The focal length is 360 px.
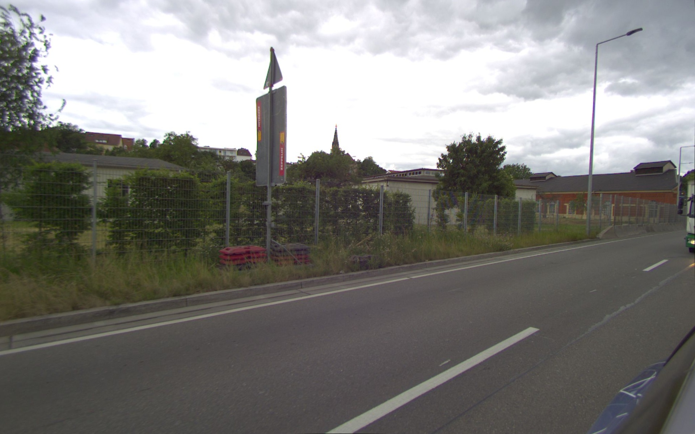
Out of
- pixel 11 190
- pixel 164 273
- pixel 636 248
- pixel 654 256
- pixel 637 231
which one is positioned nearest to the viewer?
pixel 164 273

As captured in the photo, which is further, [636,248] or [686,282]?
[636,248]

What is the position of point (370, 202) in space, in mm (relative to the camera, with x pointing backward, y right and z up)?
(-12518, 952, 347)

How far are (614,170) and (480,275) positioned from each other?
76114 mm

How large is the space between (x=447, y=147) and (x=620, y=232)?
44.2ft

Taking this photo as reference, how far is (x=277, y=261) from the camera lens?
7.81 m

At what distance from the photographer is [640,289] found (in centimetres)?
721

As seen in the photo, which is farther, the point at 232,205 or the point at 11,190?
the point at 232,205

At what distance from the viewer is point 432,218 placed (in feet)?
48.0

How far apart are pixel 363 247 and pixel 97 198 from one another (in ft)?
18.9

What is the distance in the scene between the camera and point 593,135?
20.7 meters

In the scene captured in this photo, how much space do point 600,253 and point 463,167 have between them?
17573 mm

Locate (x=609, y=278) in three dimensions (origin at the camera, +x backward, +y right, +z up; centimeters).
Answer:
(-832, 617, -147)

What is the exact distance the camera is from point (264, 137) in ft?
27.1

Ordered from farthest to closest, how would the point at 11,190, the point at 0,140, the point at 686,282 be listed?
the point at 0,140 → the point at 686,282 → the point at 11,190

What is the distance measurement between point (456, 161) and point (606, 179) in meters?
51.7

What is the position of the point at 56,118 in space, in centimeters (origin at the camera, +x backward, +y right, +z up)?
(-2327, -1854, 586)

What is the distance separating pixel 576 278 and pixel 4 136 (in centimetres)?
2757

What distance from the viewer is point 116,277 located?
18.4 feet

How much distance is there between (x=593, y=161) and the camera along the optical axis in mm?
20791

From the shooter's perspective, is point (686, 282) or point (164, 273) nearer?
point (164, 273)

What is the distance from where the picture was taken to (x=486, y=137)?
97.0 feet

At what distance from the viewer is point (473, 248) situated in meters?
12.1
